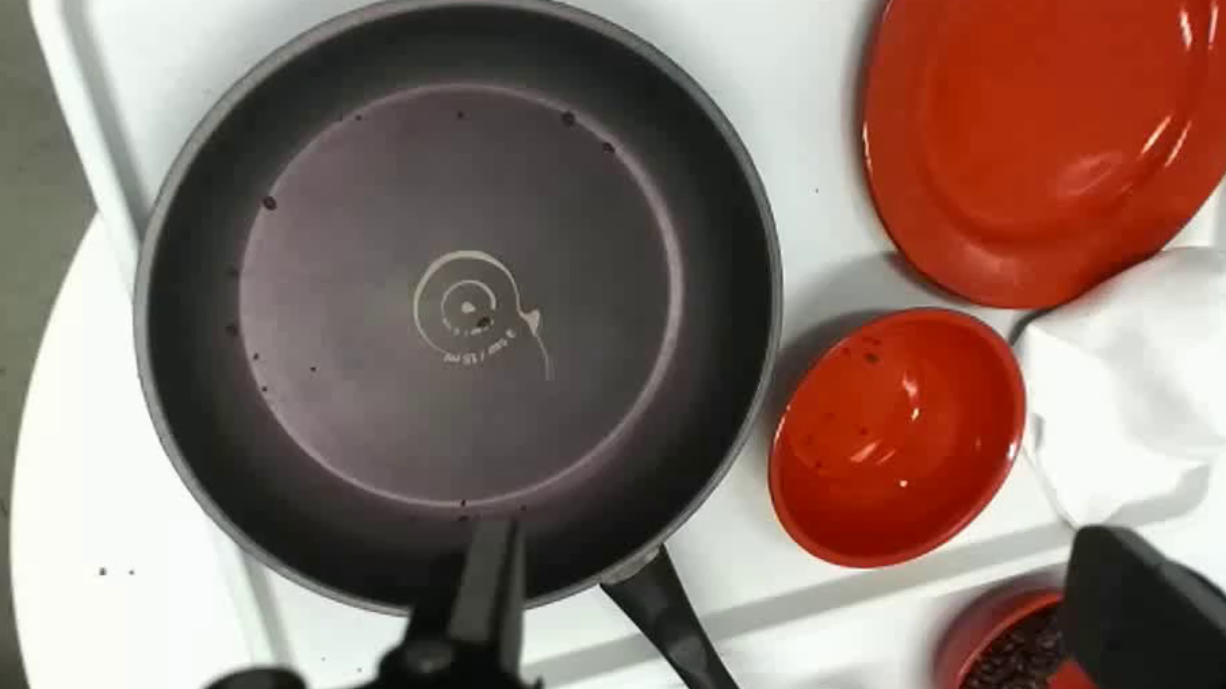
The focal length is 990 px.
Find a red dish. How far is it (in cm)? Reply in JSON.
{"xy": [900, 429], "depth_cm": 63.1}
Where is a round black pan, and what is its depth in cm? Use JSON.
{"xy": [460, 278], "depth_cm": 52.5}
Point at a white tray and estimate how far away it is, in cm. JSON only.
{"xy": [160, 27], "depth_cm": 44.5}
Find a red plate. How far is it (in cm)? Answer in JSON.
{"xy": [1068, 71], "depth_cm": 56.3}
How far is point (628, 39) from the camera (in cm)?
45.1
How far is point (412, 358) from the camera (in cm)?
53.5
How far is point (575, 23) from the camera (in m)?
0.45
